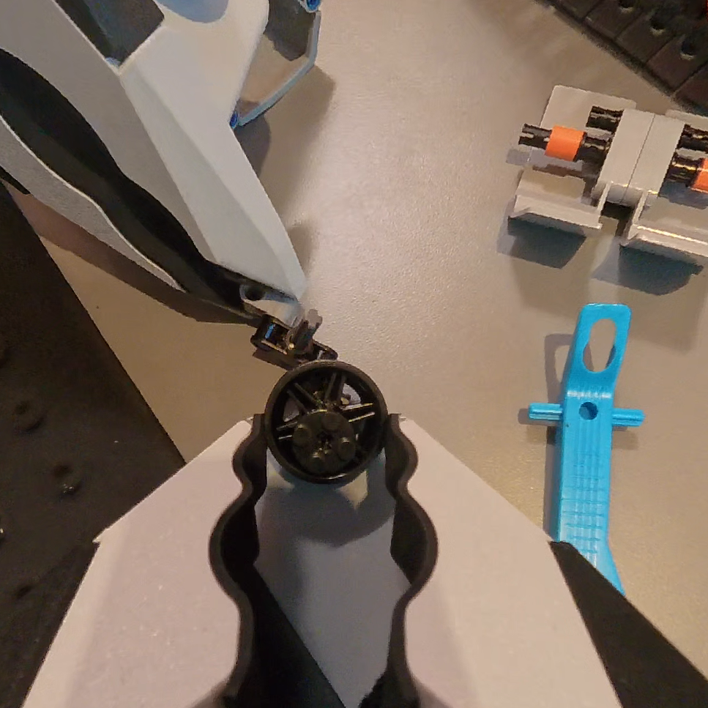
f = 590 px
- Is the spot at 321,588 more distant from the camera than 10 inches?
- nope
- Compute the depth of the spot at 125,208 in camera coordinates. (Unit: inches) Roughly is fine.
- about 6 inches
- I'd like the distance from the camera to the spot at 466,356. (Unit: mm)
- about 172 millimeters
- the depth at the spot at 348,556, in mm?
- about 152 millimeters
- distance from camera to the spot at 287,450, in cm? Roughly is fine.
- about 14 centimeters
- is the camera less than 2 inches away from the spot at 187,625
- nope
